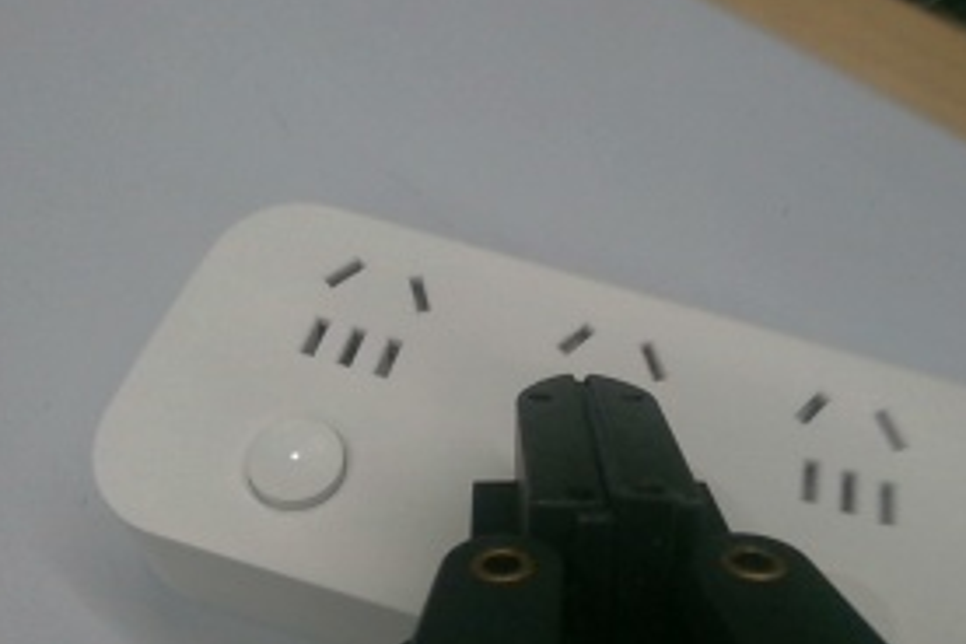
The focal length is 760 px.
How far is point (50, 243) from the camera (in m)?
0.17
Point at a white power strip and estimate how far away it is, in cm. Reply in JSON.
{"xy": [733, 446], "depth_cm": 12.3}
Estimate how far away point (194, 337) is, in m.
0.12
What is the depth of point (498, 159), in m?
0.20
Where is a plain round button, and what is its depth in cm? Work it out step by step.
Location: (299, 463)
Endpoints: (246, 465), (344, 465)
Size in the image = 344 − 246 = 98 px
Real size ≈ 1.4 cm
Distance = focal length × real size / size in the image = 760 × 1.4 / 98 = 10.9 cm
